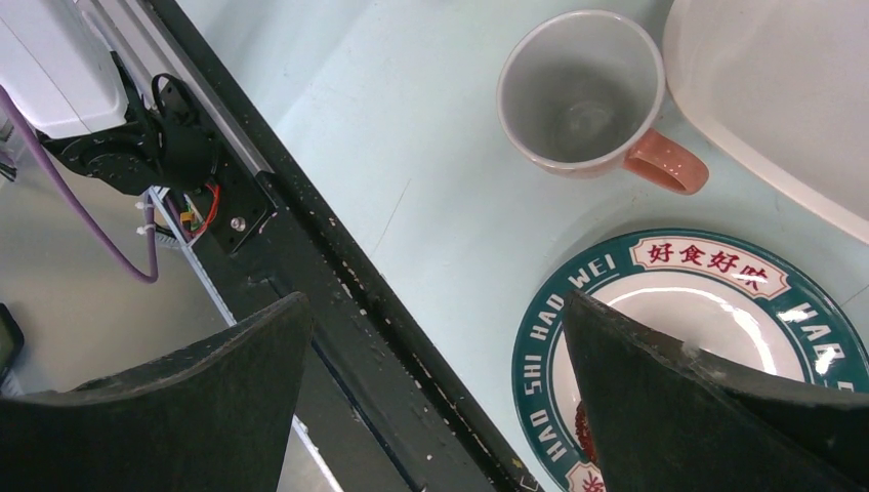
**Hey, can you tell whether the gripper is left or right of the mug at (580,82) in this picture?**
left

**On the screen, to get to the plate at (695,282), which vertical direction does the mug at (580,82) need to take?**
down

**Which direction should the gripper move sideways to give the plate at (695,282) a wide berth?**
left

